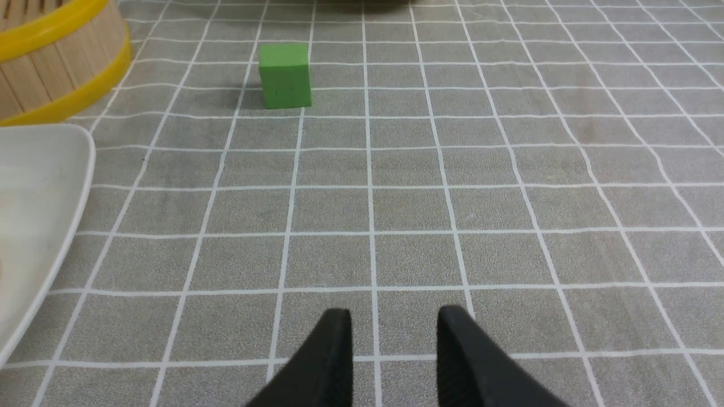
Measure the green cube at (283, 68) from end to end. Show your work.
Physical size ~ 4.8 cm
Opposite edges: (282, 43), (287, 108)
Apparent size = sqrt((287 - 282)**2 + (108 - 43)**2) = 65 px
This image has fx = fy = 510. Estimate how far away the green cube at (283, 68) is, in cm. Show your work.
Depth = focal length * physical size / apparent size = 510 * 4.8 / 65 = 37.7 cm
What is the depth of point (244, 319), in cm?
24.9
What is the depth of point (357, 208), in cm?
30.9
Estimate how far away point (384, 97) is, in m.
0.406
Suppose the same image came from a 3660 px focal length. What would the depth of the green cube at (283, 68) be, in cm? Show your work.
Depth = focal length * physical size / apparent size = 3660 * 4.8 / 65 = 270.3 cm
